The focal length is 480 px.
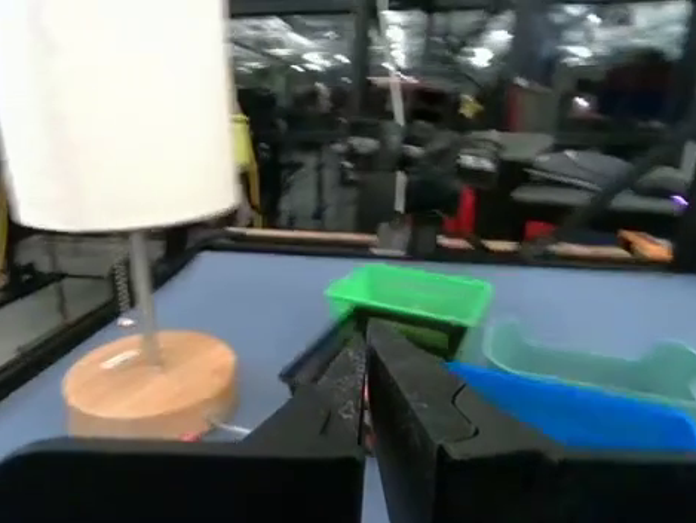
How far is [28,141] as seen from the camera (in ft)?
0.877

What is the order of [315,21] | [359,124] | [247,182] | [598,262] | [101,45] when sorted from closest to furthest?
[101,45] → [359,124] → [598,262] → [247,182] → [315,21]

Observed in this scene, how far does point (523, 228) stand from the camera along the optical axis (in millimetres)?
1077

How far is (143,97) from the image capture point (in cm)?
27.9

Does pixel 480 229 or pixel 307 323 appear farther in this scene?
pixel 480 229

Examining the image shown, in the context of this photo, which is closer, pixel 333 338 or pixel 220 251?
pixel 333 338

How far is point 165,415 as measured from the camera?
1.120ft

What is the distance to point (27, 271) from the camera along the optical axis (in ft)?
8.566

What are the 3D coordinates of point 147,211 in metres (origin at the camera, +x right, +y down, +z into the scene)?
(-0.126, -0.031, 0.293)

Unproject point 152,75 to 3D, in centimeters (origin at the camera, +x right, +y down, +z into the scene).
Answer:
(-11.7, -11.2, 27.9)

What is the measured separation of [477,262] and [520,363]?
1.024ft

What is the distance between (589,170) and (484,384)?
0.941 metres

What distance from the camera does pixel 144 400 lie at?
35.1 cm

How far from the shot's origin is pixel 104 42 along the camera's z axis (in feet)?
0.857

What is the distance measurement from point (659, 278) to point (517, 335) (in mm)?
389

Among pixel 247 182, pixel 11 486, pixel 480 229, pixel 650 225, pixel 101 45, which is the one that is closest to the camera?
pixel 11 486

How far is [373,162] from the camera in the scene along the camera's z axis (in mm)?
591

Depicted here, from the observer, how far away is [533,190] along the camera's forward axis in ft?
3.536

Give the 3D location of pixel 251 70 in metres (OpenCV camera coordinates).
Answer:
(-0.622, -1.225, 3.049)

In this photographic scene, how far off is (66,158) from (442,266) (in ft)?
1.827

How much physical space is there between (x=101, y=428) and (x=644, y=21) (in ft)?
12.362

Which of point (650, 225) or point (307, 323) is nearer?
point (307, 323)

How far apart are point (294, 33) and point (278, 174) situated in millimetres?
876
